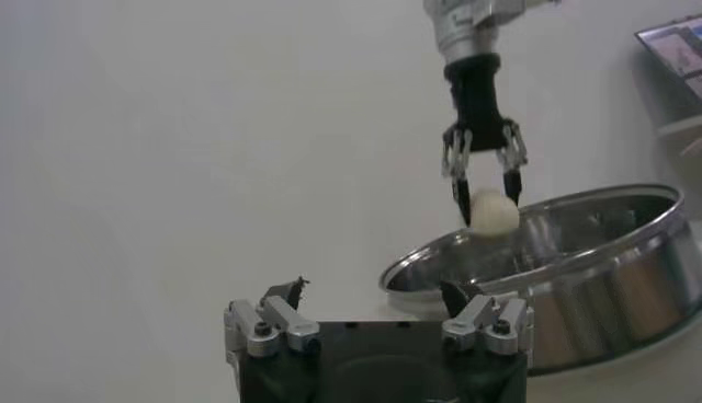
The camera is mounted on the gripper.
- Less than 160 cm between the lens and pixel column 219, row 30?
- Yes.
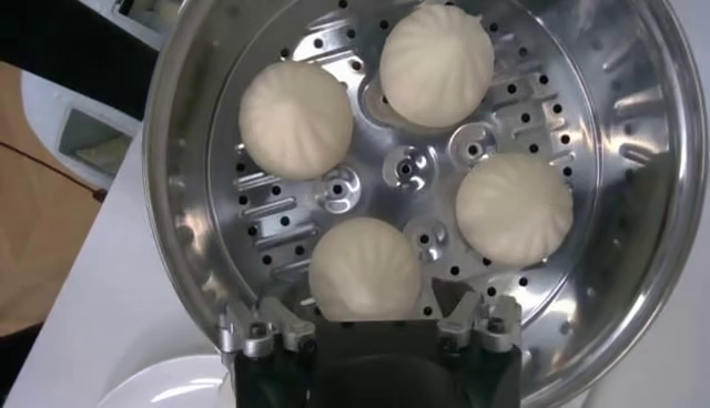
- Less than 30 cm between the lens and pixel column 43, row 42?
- No.
